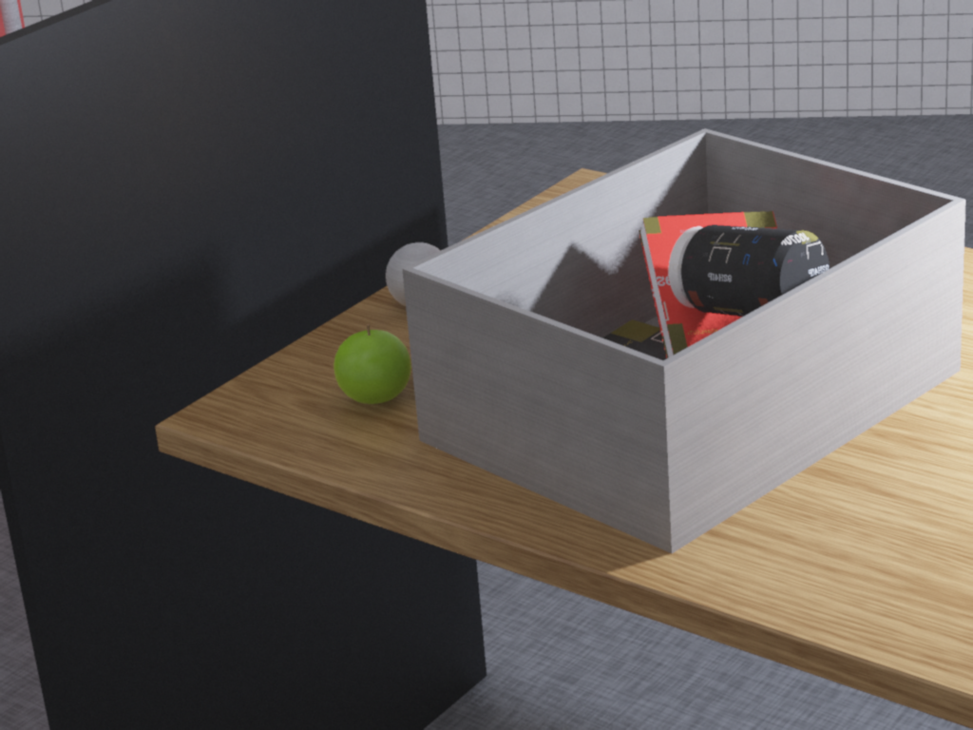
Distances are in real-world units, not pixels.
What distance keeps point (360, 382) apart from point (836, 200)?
0.472 meters

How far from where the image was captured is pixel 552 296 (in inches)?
78.56

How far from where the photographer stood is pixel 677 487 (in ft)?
5.628

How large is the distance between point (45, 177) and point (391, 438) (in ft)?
1.516

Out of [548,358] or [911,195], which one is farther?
[911,195]

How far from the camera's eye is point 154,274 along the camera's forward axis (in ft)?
7.437

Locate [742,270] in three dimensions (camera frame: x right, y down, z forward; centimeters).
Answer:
(21.8, -8.0, 183.1)

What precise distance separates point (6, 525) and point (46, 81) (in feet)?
4.882

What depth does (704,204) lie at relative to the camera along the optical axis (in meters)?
2.118

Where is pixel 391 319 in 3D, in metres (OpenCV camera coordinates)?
(-0.096, -0.045, 2.159)

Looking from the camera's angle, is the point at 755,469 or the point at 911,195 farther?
the point at 911,195

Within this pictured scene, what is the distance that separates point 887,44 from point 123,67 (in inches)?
110.42

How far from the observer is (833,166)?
1986 mm

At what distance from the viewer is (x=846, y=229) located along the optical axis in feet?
6.569

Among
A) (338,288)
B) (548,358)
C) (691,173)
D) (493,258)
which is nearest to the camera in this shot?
(548,358)

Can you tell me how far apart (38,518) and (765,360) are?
841 millimetres

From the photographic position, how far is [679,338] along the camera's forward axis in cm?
191.3

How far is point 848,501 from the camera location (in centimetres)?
178.7

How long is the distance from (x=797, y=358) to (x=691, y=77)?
9.972ft

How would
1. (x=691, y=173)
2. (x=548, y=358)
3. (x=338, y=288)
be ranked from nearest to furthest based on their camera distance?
(x=548, y=358) < (x=691, y=173) < (x=338, y=288)

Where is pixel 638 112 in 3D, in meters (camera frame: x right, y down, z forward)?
(0.338, -0.563, 4.806)

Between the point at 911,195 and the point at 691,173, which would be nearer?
the point at 911,195

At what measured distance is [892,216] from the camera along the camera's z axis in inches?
76.99
